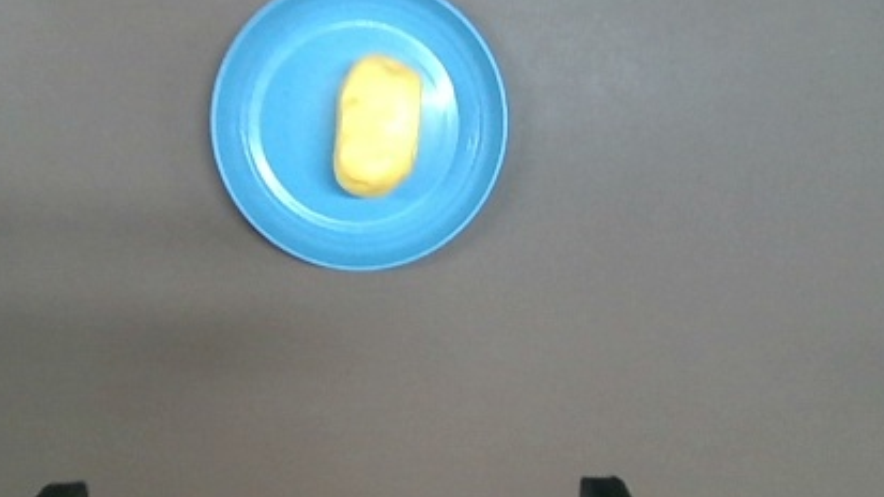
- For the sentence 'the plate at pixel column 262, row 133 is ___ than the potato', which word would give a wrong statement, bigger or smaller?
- Smaller.
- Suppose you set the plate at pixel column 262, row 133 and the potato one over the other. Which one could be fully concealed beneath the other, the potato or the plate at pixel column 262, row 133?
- The potato.
